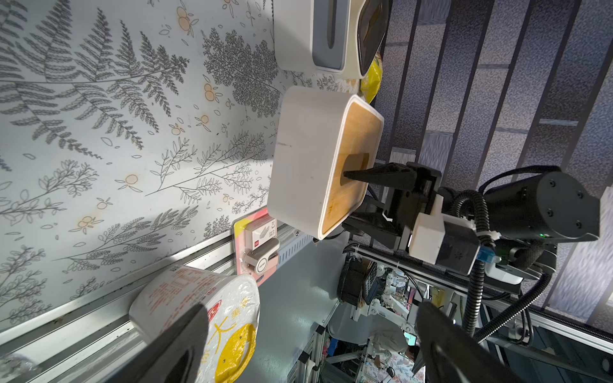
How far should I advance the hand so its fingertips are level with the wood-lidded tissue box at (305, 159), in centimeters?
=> 11.1
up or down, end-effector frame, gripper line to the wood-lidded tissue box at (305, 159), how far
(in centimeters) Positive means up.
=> 2.8
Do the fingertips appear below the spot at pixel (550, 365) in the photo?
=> no
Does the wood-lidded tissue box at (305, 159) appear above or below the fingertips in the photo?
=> above
